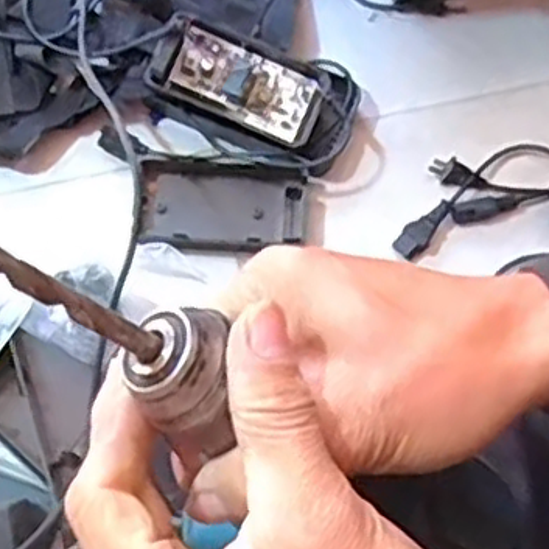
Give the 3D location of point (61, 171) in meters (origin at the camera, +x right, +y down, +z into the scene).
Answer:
(-0.211, -0.102, 0.906)

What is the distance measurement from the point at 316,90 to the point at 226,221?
0.151m

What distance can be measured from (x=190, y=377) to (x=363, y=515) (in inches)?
2.42

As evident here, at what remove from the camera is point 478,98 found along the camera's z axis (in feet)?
3.093

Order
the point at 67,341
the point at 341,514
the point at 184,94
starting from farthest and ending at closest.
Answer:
1. the point at 184,94
2. the point at 67,341
3. the point at 341,514

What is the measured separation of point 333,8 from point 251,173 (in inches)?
8.33

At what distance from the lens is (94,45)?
912 mm

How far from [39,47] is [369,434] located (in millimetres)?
716

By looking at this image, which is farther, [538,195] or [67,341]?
[538,195]

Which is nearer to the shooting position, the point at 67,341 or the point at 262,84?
the point at 67,341

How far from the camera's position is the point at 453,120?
3.065 feet

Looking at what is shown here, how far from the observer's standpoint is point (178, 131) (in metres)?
0.920

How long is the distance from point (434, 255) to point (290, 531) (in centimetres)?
67.1

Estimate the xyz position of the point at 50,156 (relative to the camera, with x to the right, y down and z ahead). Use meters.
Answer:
(-0.222, -0.117, 0.909)

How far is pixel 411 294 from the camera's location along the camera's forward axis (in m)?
0.293

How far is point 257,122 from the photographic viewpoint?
89.2 centimetres

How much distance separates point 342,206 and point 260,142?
101 mm

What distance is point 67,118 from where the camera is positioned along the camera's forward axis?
0.916 metres

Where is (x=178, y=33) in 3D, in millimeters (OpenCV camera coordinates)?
(-89, -221, 846)

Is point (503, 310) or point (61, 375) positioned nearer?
point (503, 310)

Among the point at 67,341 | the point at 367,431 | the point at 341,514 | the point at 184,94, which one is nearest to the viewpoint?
the point at 341,514

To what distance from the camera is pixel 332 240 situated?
34.99 inches

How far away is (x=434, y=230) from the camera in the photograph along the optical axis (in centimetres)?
89.0
